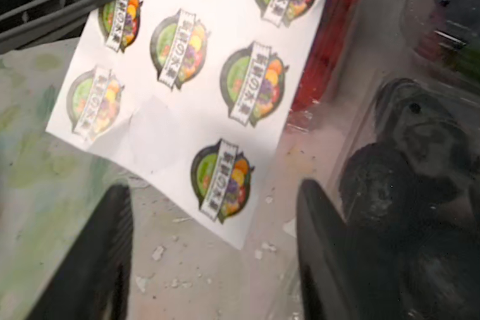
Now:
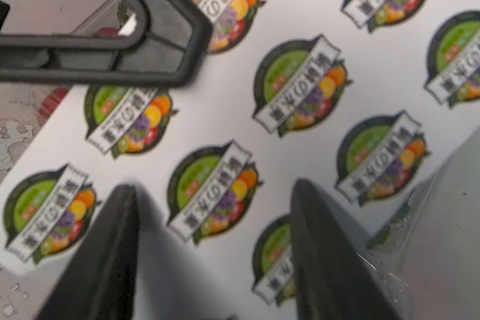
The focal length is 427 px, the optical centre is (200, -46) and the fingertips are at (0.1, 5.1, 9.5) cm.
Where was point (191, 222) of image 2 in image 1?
[171, 74]
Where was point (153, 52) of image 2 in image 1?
out of view
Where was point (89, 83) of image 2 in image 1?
[94, 6]
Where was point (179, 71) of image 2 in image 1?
out of view
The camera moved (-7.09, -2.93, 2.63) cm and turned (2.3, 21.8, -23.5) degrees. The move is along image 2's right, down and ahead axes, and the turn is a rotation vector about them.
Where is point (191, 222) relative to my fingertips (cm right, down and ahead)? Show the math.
Match in image 1: (171, 74)
Lens distortion: small
With the camera's turn undone = (171, 74) rotated by (-2.3, -21.8, 23.5) degrees = (-61, 48)
Parallax in x = -61 − 191 = -252 px
Pixels from centre = -61 − 200 = -261 px
Depth = (focal length × move right − pixels from centre × move ahead) ÷ parallax = (427 × (-7.09) − (-261) × 2.63) ÷ (-252) = (-3027.43 − (-686.43)) ÷ (-252) = -2341 ÷ (-252) = 9.3 cm
Right of the camera ≈ -0.2 cm
Down from the camera ≈ 5.4 cm
Offset = (right, down, depth) − fingertips = (-0.2, 5.4, 9.3) − (0.1, 5.1, 9.5) = (-0.3, 0.3, -0.2) cm
If I closed now, would that point be between the fingertips? yes
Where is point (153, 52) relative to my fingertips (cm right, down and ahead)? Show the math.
Match in image 1: out of view, so can't triangulate
Depth by eye ≈ 9.6 cm
Right of the camera = (x − centre x) × depth ÷ focal length = (153 − 200) × 9.6 ÷ 427 = -1.1 cm
Down from the camera = (y − centre y) × depth ÷ focal length = (52 − (-46)) × 9.6 ÷ 427 = 2.2 cm
Offset = (right, down, depth) − fingertips = (-1.1, 2.2, 9.6) − (0.1, 5.1, 9.5) = (-1.2, -2.9, 0.1) cm
If I closed now, would that point be between the fingertips? no
